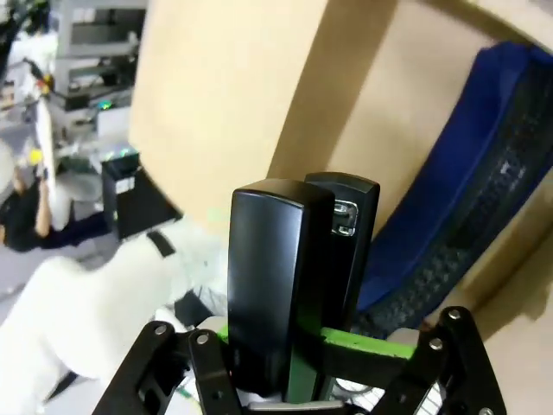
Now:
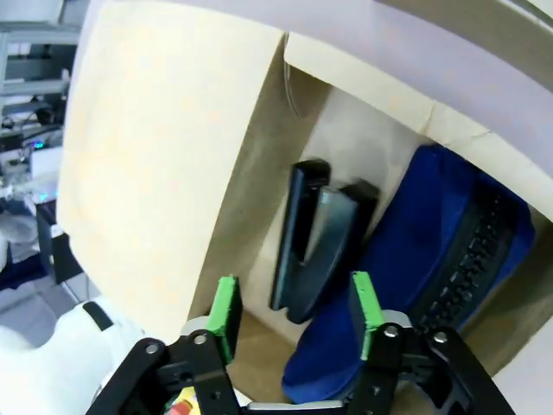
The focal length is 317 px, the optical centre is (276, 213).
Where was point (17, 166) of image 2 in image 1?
[83, 126]
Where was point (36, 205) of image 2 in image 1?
[102, 163]
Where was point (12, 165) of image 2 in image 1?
[78, 125]
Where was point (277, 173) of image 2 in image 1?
[351, 73]
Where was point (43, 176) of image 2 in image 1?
[109, 136]
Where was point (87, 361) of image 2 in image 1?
[144, 287]
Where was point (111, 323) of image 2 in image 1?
[173, 251]
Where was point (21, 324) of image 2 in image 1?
hidden
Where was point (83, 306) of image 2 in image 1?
[147, 234]
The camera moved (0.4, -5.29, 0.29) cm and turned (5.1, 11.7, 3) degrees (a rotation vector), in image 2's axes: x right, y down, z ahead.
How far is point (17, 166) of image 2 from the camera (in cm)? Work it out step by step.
In image 1: (83, 126)
Lens distortion: too large to triangulate
Depth by eye ~ 145.4 cm
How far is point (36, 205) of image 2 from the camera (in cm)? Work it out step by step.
In image 1: (102, 163)
Lens distortion: too large to triangulate
Depth by eye ~ 150.6 cm
